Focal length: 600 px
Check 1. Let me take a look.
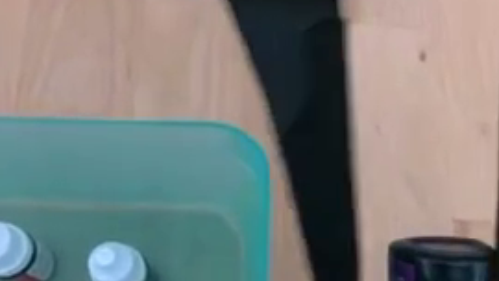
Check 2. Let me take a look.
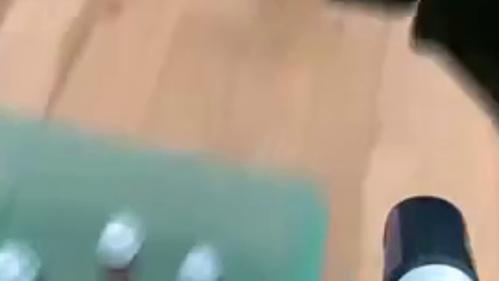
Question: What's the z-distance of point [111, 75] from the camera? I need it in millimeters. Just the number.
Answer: 392

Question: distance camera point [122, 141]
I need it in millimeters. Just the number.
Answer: 359

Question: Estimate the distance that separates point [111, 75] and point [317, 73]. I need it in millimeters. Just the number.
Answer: 132

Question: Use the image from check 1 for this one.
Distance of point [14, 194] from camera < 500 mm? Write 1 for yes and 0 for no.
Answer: 1

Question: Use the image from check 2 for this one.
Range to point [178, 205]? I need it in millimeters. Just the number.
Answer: 343

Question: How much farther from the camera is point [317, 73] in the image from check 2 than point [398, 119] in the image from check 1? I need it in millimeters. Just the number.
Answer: 152

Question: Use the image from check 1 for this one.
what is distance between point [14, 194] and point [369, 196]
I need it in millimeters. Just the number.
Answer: 141

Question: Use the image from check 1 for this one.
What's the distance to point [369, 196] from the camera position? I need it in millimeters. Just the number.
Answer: 256

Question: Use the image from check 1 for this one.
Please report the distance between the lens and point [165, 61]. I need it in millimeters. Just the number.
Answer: 283

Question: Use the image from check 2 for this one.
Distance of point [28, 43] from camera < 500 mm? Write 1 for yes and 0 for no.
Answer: 1

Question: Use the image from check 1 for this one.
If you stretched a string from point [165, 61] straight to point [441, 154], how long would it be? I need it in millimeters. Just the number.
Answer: 130

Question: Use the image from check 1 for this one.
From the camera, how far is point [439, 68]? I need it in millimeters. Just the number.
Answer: 281

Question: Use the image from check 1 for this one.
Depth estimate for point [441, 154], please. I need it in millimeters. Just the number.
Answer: 264

